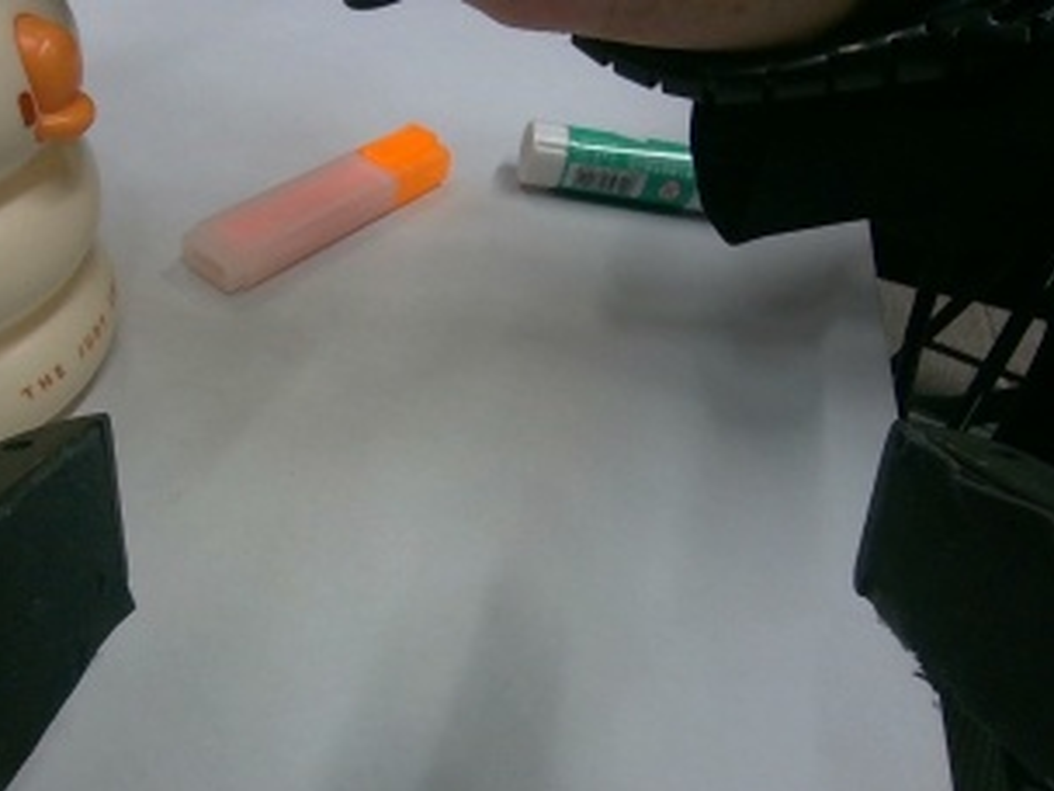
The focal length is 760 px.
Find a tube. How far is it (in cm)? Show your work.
Pixel: (611, 164)
Edges: (607, 203), (619, 132)
Apparent size = √((619 - 607)² + (203 - 132)²) = 72 px
Real size ≈ 2.8 cm
Distance = focal length × real size / apparent size = 760 × 2.8 / 72 = 29.6 cm
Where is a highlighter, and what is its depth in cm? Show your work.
Pixel: (317, 206)
Edges: (302, 176), (334, 241)
Apparent size = √((334 - 302)² + (241 - 176)²) = 72 px
Real size ≈ 2.6 cm
Distance = focal length × real size / apparent size = 760 × 2.6 / 72 = 27.4 cm
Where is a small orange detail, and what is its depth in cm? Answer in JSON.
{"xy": [53, 81], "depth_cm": 13.9}
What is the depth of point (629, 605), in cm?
18.5
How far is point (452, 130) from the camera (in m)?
0.340
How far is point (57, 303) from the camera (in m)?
0.173
